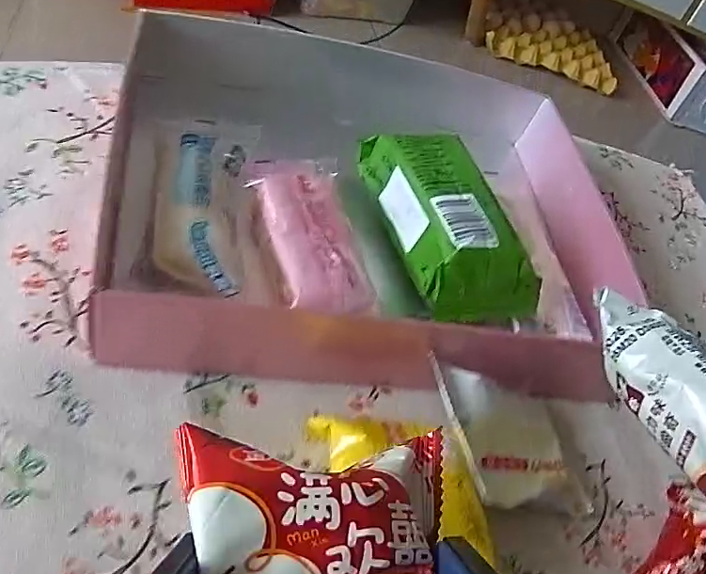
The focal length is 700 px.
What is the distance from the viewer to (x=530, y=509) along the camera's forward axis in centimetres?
27.5

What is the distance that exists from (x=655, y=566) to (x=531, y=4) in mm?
1298

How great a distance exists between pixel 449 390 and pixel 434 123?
0.708 feet

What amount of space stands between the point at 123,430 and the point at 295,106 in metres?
0.22

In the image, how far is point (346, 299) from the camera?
0.911ft

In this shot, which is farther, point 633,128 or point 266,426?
point 633,128

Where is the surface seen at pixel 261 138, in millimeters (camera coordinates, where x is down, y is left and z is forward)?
(-79, 47, 365)

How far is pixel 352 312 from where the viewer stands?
27.6 cm

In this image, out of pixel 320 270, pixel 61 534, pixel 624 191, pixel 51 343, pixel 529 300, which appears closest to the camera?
pixel 61 534

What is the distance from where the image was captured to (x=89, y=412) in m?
0.24

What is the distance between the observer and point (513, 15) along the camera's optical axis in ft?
4.17

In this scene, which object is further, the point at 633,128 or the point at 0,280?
the point at 633,128

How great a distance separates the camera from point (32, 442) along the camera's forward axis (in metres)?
0.23

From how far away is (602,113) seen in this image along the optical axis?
122.9 cm

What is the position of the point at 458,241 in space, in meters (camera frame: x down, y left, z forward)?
(-0.020, -0.045, 0.296)

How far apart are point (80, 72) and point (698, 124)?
1333mm

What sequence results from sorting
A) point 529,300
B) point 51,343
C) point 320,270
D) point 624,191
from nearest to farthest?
point 51,343 < point 320,270 < point 529,300 < point 624,191

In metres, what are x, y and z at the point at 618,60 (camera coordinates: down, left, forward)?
(-0.515, -0.582, 1.421)

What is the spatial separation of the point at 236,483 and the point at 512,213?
0.28 metres

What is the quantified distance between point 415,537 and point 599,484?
0.627ft

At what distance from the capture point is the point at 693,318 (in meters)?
0.40

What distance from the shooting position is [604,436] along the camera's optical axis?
0.32 metres

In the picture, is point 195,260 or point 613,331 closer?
point 613,331
